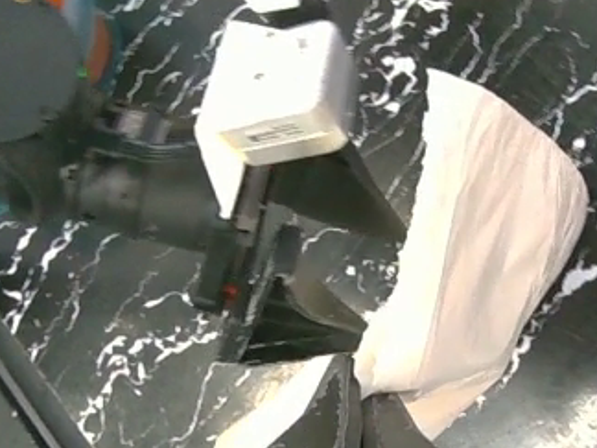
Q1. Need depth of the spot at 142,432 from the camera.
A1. ~570 mm

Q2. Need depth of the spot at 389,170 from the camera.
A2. ~505 mm

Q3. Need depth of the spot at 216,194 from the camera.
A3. ~303 mm

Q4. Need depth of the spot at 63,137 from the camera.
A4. ~272 mm

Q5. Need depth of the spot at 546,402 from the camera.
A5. ~429 mm

